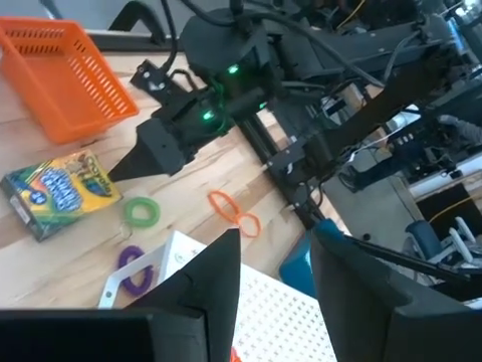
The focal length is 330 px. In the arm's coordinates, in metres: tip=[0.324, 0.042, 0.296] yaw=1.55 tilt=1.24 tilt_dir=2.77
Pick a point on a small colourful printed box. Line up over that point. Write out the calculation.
Small colourful printed box: at (60, 189)
Going straight down, the gripper lands: below the image
Offset right in the image ≈ -0.035 m
Offset up in the image ≈ 0.174 m
Image right, in the arm's axes = (cos(yaw), sin(yaw)) = (cos(1.55), sin(1.55)) = (0.021, 1.000)
Image up, in the arm's axes = (-sin(yaw), cos(yaw)) = (-1.000, 0.021)
Move = offset right * image right + offset up * image up = -0.035 * (0.021, 1.000) + 0.174 * (-1.000, 0.021) = (-0.175, -0.031) m
Goal = tip + move = (0.324, 0.042) + (-0.175, -0.031) = (0.149, 0.011) m
Distance to move = sqrt((-0.175)^2 + (-0.031)^2) = 0.178 m
Already lined up (within 0.02 m)? 0.178 >= 0.02, so no
